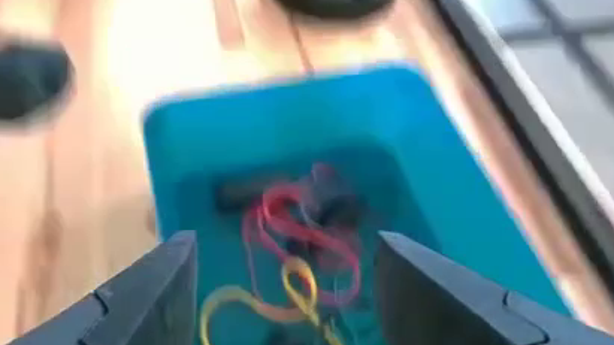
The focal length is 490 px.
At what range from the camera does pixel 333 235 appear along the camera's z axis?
1.036ft

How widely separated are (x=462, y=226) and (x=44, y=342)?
282mm

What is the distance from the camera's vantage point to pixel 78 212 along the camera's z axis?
1.035 feet

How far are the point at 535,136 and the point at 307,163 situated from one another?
0.173 metres

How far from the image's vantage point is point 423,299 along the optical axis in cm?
8.7

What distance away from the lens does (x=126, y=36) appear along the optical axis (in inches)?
16.62

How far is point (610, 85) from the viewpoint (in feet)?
6.001

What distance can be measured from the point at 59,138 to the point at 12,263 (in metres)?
0.104

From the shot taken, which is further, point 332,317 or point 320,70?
point 320,70

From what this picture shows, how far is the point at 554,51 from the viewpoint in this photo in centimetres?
191.6

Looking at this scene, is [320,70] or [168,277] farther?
[320,70]

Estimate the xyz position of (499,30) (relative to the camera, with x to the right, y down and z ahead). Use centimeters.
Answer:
(72.9, -54.5, 196.1)

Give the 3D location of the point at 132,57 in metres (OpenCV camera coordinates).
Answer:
(-0.151, -0.100, 0.406)

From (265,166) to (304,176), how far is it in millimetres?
29

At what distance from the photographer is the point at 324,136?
363 millimetres

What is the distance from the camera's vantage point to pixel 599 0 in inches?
84.17

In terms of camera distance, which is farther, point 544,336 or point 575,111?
point 575,111

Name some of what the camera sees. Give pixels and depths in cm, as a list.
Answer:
- bin (453,145): 30.7 cm
